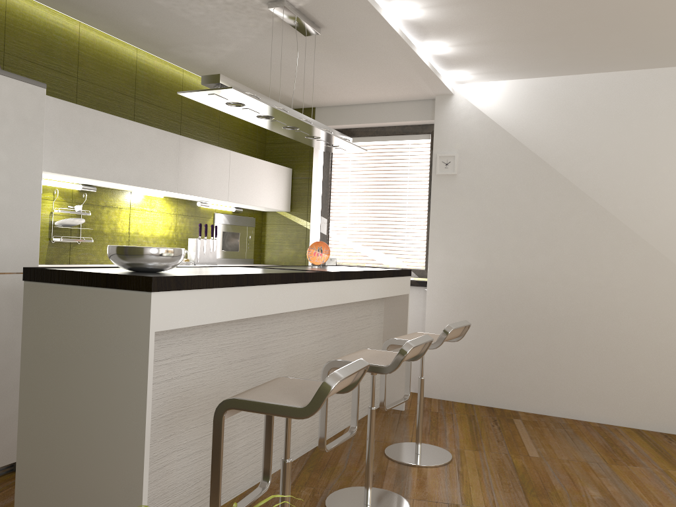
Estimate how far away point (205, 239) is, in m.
4.947
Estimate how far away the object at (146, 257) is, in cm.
247.8
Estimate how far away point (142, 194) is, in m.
4.525
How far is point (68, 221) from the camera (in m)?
3.758
